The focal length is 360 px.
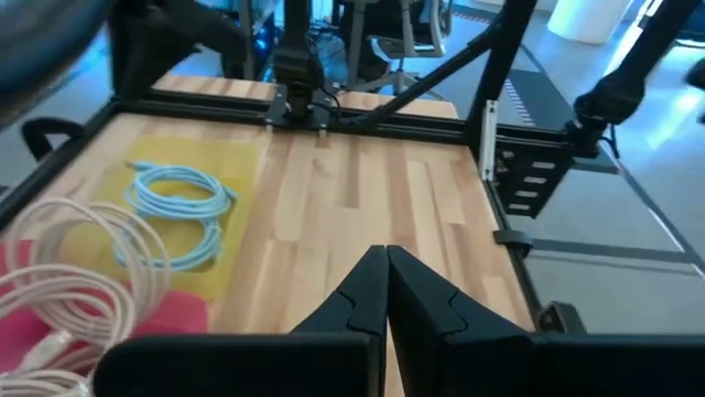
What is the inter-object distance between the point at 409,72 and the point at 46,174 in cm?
232.3

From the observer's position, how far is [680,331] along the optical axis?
1496 millimetres

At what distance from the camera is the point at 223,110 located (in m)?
0.74

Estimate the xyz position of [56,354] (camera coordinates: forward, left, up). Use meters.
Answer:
(0.338, 0.285, -0.146)

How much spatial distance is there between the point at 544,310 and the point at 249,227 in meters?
0.42

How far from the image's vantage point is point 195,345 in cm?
3.5

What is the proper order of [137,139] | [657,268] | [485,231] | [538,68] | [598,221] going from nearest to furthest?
[485,231] < [137,139] < [657,268] < [598,221] < [538,68]

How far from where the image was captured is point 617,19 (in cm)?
370.4

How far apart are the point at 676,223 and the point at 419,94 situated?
2144mm

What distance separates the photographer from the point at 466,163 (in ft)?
2.34

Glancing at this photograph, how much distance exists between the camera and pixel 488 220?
60.2 centimetres

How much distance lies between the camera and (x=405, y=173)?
2.202 ft

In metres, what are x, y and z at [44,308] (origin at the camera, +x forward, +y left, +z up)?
(0.353, 0.310, -0.106)

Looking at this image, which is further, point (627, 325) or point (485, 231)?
point (627, 325)

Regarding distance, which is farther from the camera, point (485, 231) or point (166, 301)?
point (485, 231)

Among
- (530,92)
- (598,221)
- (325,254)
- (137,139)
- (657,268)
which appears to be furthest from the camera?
(530,92)

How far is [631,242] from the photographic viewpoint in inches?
73.33

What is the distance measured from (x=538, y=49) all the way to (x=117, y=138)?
4186mm

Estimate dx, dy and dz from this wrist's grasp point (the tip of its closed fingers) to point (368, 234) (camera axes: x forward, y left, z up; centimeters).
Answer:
(44.3, -1.1, -3.0)

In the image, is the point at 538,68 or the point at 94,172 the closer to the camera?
the point at 94,172

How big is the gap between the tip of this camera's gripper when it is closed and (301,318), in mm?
361

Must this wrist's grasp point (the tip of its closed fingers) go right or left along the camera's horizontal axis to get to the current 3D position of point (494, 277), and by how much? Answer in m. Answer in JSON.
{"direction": "right", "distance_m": 0.192}

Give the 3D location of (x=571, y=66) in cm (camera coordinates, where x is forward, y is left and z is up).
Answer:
(346.5, -212.2, 132.7)

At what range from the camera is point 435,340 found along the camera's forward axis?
6.1 centimetres

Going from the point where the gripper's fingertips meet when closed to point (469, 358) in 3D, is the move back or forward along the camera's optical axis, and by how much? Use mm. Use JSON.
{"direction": "back", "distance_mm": 62}

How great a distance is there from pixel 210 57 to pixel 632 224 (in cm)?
307.0

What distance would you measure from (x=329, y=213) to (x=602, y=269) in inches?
66.73
